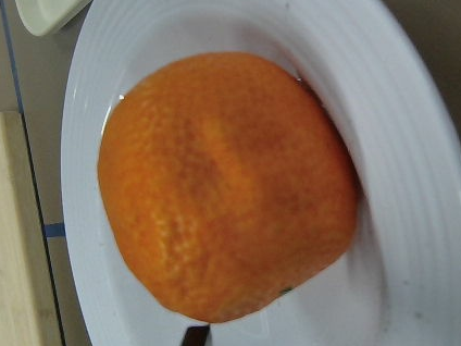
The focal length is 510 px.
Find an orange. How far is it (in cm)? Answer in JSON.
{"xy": [226, 175], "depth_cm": 11.9}
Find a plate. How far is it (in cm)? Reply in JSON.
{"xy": [381, 342], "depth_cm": 12.9}
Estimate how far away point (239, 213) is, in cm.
11.8
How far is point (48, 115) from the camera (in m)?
0.344
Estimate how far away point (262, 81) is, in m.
0.133
